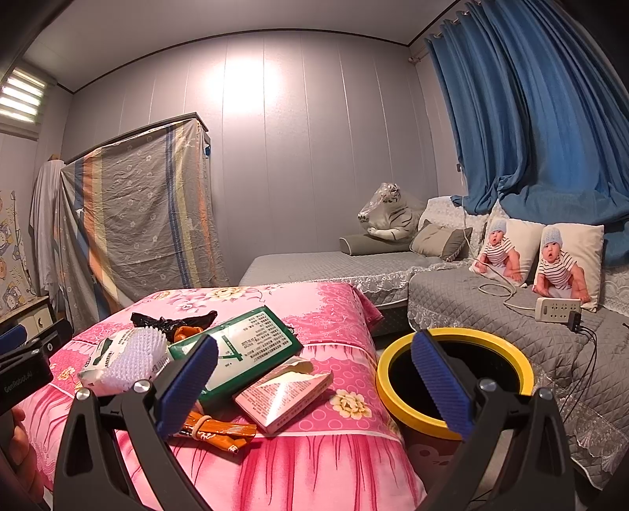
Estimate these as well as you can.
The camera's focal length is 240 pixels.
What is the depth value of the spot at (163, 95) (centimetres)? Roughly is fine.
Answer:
163 centimetres
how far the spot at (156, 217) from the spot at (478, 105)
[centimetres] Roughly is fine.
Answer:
262 centimetres
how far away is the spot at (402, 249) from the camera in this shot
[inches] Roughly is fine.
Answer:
79 inches
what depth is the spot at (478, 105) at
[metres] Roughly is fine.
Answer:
1.27 metres
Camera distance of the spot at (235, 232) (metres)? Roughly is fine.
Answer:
2.06 metres
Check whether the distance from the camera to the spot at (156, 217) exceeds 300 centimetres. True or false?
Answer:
false
